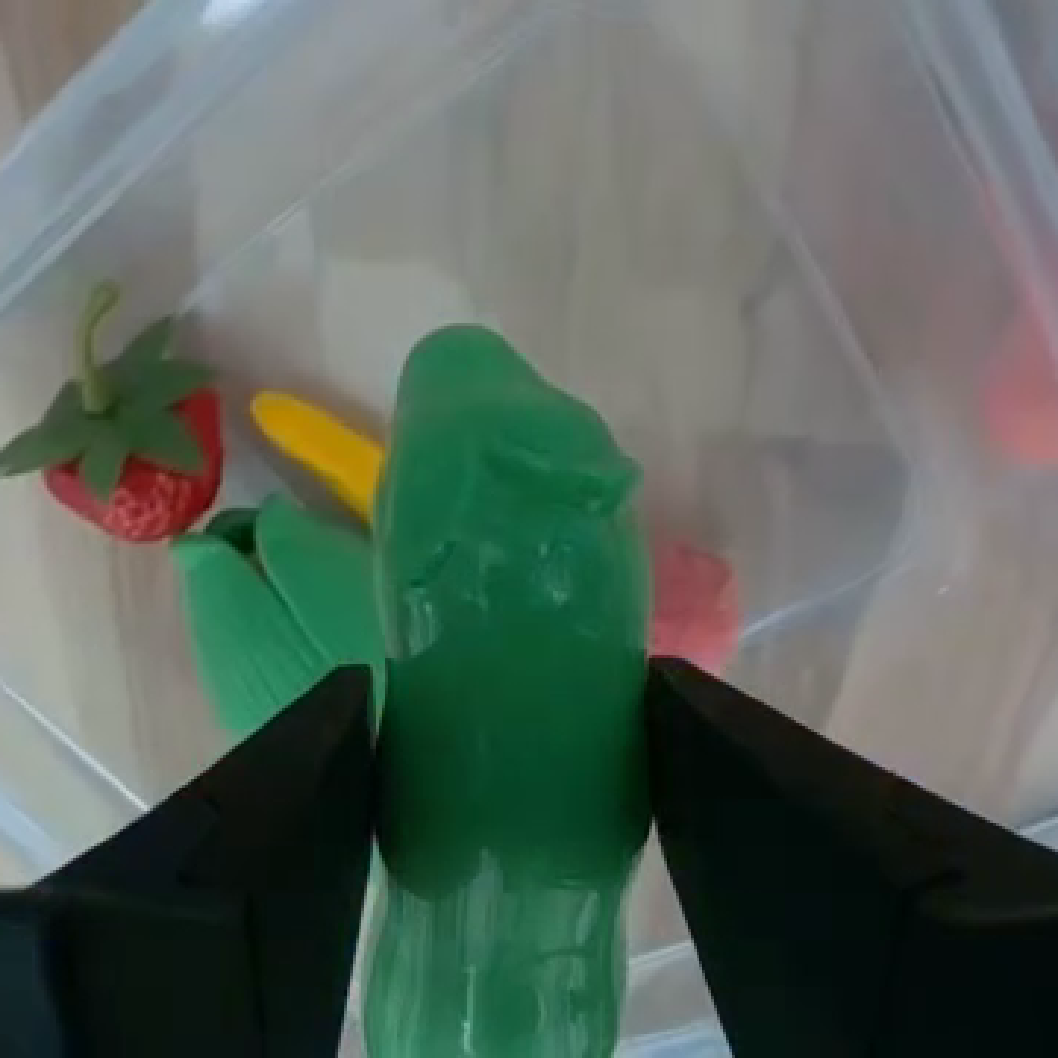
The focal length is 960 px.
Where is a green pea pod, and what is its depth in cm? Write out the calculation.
Position in the image: (509, 533)
Edges: (388, 691), (637, 697)
Size in pixels = √((637 − 388)² + (697 − 691)²) = 249 px
Physical size ≈ 2.5 cm
Distance from the camera = focal length × physical size / size in pixels = 960 × 2.5 / 249 = 9.6 cm
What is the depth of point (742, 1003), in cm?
8.1
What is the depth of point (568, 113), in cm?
14.9
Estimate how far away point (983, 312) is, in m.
0.16
